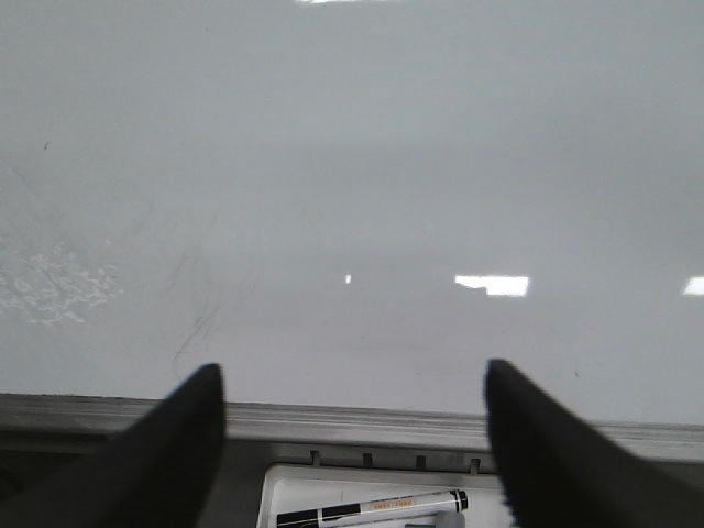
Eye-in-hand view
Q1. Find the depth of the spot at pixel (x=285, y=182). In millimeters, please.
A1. 288 mm

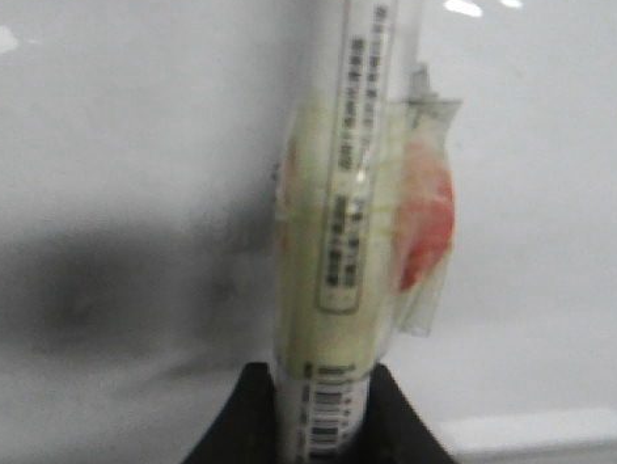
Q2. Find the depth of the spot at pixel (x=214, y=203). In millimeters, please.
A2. 130 mm

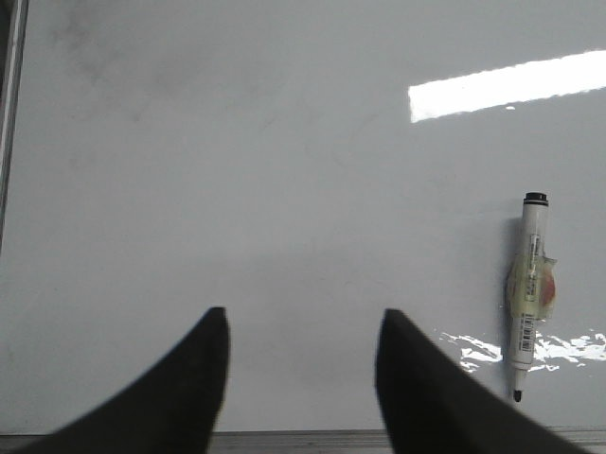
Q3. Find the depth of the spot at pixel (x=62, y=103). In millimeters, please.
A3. 426 mm

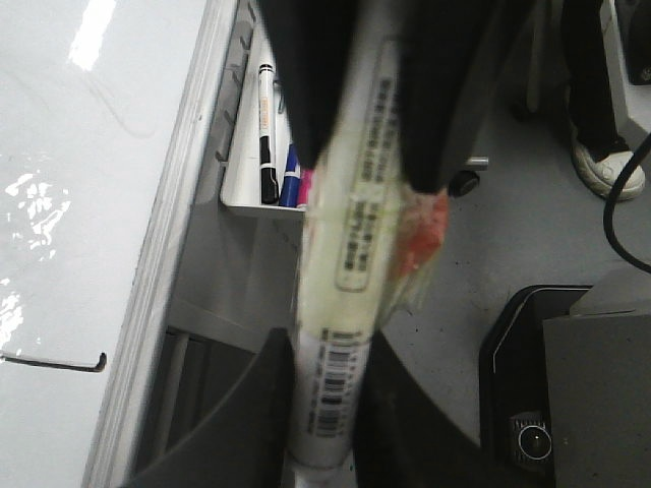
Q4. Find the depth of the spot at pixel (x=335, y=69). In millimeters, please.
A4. 78 mm

